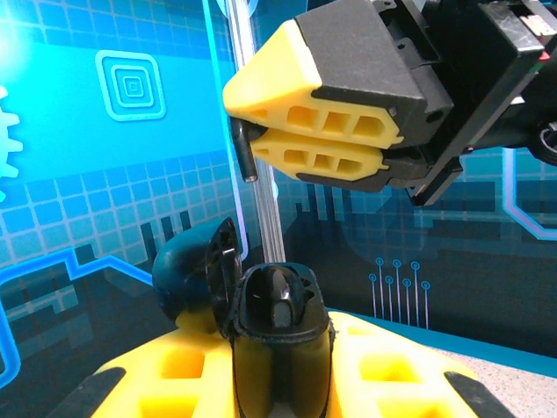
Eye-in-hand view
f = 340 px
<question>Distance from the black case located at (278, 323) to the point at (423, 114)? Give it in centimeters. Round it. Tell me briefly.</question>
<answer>That's roughly 8 centimeters.</answer>
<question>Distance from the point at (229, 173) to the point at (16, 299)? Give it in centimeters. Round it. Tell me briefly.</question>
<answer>That's roughly 45 centimeters.</answer>
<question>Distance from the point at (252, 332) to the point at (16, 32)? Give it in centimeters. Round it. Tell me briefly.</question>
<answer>That's roughly 59 centimeters.</answer>
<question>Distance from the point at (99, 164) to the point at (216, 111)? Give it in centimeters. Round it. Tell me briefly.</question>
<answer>That's roughly 28 centimeters.</answer>
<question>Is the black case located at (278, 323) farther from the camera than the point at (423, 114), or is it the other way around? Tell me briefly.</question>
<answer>The point at (423, 114), it's more distant.</answer>
